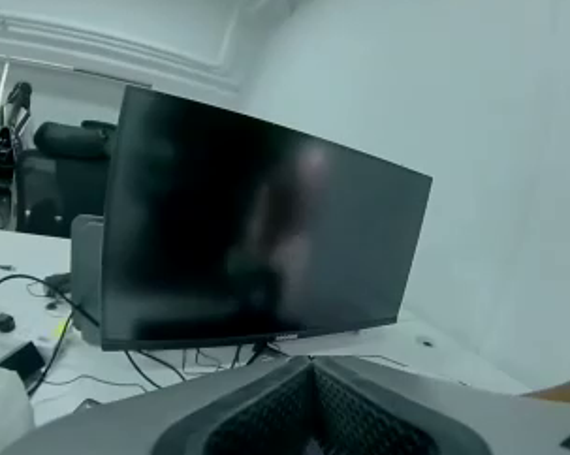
Input: please estimate depth for point (160, 183)
A. 35.8 cm
B. 25.2 cm
C. 12.5 cm
D. 17.8 cm
Output: A
Input: please estimate depth for point (46, 284)
A. 14.2 cm
B. 57.3 cm
C. 28.5 cm
D. 115.0 cm
Output: B
Input: please estimate depth for point (74, 230)
A. 14.3 cm
B. 25.3 cm
C. 45.0 cm
Output: C
Input: please estimate depth for point (522, 313)
A. 67.0 cm
B. 118.0 cm
Output: A
Input: please estimate depth for point (145, 290)
A. 79.6 cm
B. 37.9 cm
C. 166.9 cm
Output: B
Input: please estimate depth for point (162, 17)
A. 397.9 cm
B. 239.5 cm
C. 144.1 cm
D. 661.1 cm
Output: B
Input: I want to know how far point (217, 27) is from the camera.
A. 263.2 cm
B. 373.4 cm
C. 529.6 cm
D. 751.2 cm
Output: A
